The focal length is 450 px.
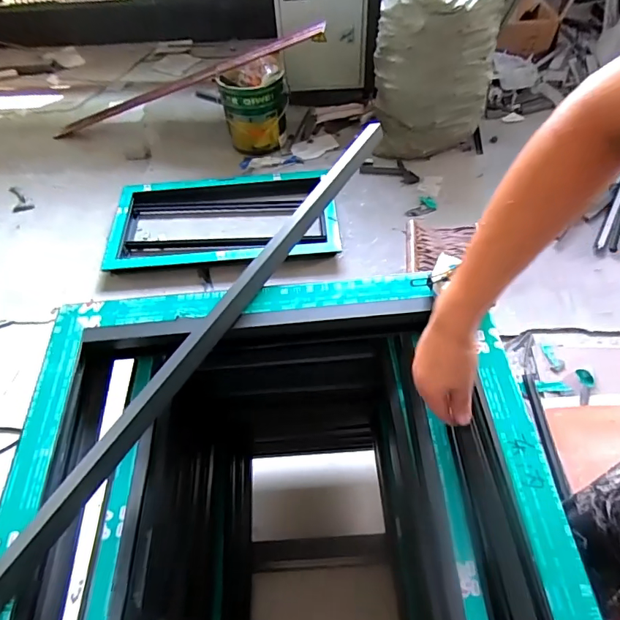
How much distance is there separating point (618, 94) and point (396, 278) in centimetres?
34.1

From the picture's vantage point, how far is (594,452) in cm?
124.9

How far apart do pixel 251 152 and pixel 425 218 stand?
3.053 feet

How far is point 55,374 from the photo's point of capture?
1.843 feet

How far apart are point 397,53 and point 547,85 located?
1056mm

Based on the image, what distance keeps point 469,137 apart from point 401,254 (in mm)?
726

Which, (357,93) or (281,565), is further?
(357,93)

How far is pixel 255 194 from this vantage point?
196.4 cm

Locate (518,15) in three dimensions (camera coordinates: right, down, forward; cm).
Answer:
(107.8, -152.6, 233.4)

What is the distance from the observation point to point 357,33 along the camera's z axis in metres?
2.069

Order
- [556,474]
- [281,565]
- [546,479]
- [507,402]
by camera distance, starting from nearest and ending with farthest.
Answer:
1. [546,479]
2. [507,402]
3. [281,565]
4. [556,474]

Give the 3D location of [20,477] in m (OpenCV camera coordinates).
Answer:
(-0.315, 0.183, 0.490)

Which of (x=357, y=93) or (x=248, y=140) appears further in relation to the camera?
(x=357, y=93)

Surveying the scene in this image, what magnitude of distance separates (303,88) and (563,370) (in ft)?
5.803

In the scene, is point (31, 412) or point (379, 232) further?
point (379, 232)

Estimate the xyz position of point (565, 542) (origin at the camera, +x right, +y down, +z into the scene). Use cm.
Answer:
(24.5, 22.3, 43.2)

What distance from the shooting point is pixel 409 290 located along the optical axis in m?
0.615

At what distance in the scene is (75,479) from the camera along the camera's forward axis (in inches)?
18.49

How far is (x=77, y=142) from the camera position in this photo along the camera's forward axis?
232.2 cm

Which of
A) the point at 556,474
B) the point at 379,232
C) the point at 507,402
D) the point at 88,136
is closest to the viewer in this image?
the point at 507,402

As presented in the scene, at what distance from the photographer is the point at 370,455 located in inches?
48.40

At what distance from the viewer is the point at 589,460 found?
1.240 meters

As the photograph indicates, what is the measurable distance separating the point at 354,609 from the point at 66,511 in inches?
36.80
